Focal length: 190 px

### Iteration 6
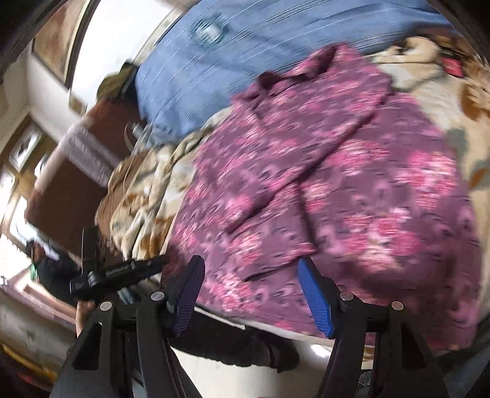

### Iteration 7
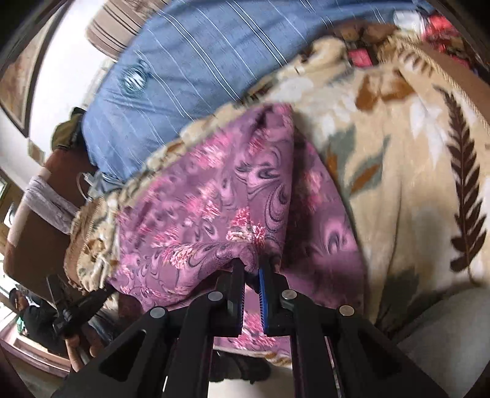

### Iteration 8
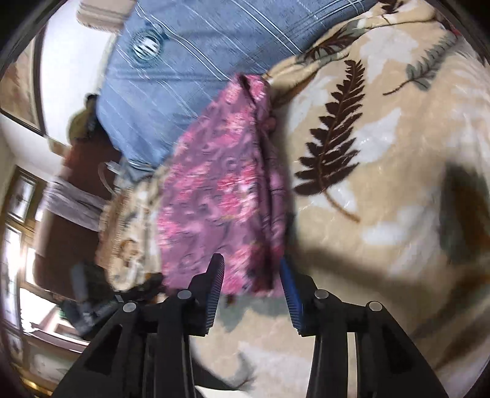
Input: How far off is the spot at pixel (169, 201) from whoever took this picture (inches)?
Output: approximately 9.8 inches
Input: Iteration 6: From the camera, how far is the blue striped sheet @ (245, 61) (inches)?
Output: approximately 15.8 inches
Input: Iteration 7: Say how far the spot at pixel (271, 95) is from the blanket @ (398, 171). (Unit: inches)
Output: approximately 12.2 inches
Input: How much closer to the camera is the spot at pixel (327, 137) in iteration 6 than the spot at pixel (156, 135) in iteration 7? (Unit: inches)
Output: 12.6 inches
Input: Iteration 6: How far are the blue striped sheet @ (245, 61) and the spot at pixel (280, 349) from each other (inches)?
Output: approximately 32.1 inches
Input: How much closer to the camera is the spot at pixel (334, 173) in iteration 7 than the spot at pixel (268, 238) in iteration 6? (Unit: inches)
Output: 1.1 inches
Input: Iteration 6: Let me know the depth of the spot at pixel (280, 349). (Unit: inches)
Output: approximately 16.9 inches
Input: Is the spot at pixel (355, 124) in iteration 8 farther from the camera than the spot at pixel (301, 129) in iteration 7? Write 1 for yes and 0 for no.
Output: 0
